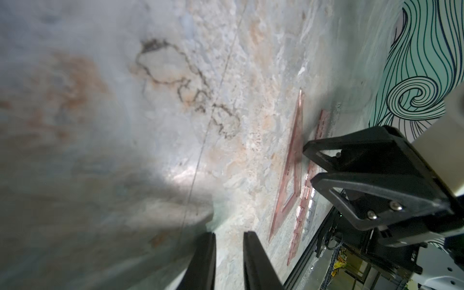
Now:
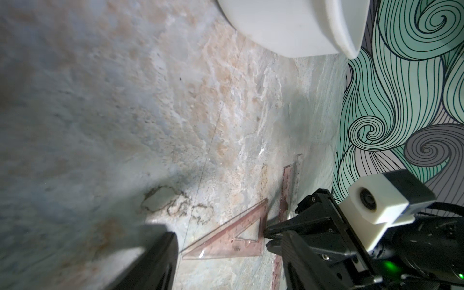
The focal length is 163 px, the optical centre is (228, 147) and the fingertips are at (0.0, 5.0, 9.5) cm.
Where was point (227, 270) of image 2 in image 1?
[249, 210]
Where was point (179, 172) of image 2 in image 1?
[196, 35]
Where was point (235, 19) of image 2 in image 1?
out of view
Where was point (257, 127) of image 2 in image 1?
[301, 29]
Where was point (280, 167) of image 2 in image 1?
[318, 106]
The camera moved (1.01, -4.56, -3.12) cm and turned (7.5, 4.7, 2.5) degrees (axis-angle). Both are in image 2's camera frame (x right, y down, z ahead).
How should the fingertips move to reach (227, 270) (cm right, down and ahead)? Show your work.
Same point in image 1: (249, 210)
Lens distortion: small, but non-square pixels can throw off triangulation
Depth by eye ~ 15.1 cm
Right of the camera ~ -0.1 cm
Down from the camera ~ 10.7 cm
Offset = (right, down, depth) - fingertips = (-0.1, 10.7, 15.1) - (0.0, 5.0, 9.5) = (-0.1, 5.7, 5.6) cm
Would closing now pinch that exact spot? no
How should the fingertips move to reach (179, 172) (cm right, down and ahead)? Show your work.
Same point in image 1: (196, 35)
Lens distortion: small
With the camera's turn undone = (196, 35) rotated by (-7.5, -4.7, -2.5) degrees = (181, 64)
Parallax in y = 64 - 172 = -108 px
Pixels from centre = 64 - 147 = -83 px
Depth = (focal length * move down - pixels from centre * move ahead) / parallax = (163 * (-4.56) - (-83) * (-3.12)) / (-108) = (-743.28 - 258.96) / (-108) = -1002.24 / (-108) = 9.3 cm
Right of the camera = (x - centre x) * depth / focal length = (179 - 228) * 9.3 / 163 = -2.8 cm
Down from the camera = (y - centre y) * depth / focal length = (172 - 147) * 9.3 / 163 = 1.4 cm
Offset = (right, down, depth) - fingertips = (-2.8, 1.4, 9.3) - (0.0, 5.0, 9.5) = (-2.8, -3.6, -0.2) cm
Would closing now pinch that exact spot? no
